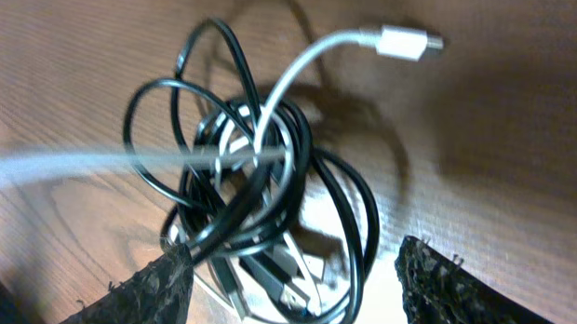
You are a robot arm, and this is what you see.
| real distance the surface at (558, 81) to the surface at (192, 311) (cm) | 22.6 |
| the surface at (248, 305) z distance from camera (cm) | 17.8 |
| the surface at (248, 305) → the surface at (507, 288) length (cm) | 13.0 |
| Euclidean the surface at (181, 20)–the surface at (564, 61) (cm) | 18.6 |
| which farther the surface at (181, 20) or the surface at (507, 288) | surface at (181, 20) |
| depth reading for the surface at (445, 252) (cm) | 12.7 |
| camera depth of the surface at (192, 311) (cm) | 20.1 |
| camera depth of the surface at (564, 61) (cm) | 10.4 |
